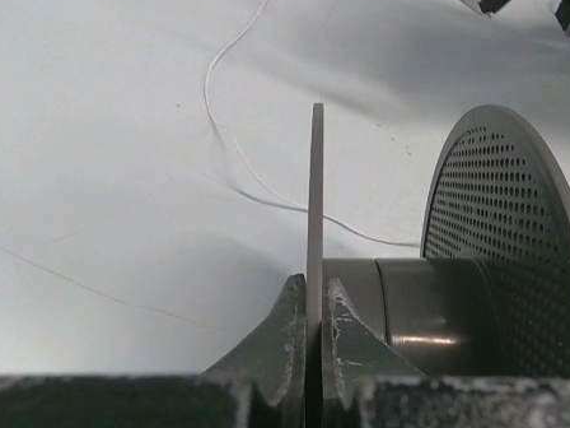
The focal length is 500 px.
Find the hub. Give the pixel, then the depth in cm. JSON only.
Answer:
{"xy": [401, 313], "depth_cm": 16.6}

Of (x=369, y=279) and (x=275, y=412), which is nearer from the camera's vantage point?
(x=275, y=412)

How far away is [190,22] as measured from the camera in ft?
1.385

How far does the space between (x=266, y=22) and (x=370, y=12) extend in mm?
86

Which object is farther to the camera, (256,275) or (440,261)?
(256,275)

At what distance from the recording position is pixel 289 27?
408 mm

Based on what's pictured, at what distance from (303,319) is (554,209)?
80 millimetres

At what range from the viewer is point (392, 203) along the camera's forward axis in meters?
0.347

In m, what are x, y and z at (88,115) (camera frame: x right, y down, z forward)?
(-0.155, -0.079, 0.403)

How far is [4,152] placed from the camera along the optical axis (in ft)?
1.315

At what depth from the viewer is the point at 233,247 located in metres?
0.352

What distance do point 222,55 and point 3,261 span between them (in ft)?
0.746

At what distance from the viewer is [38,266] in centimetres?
36.6

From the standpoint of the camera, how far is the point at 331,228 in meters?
0.347

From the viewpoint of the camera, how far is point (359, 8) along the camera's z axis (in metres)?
0.406

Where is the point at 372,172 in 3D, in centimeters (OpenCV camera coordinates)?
(6.4, -3.1, 35.7)

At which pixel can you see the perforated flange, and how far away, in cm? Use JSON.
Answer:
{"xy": [509, 237], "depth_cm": 16.0}

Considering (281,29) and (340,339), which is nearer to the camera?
(340,339)

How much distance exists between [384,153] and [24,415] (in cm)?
34.5
